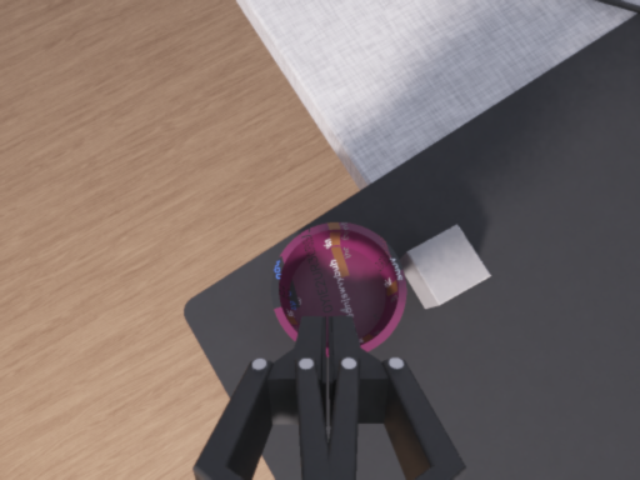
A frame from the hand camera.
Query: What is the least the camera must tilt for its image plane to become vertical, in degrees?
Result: 76°
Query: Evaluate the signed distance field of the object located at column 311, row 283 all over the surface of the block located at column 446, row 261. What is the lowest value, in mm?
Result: 7 mm
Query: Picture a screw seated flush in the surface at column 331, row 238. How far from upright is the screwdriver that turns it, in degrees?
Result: 87°
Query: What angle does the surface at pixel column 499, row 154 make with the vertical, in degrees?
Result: 90°
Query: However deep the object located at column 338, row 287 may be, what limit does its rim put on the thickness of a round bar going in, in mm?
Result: 60 mm
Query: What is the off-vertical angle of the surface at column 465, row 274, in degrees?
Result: 90°
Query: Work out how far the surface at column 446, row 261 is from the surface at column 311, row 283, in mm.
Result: 77 mm
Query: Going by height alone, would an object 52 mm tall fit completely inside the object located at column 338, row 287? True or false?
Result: false
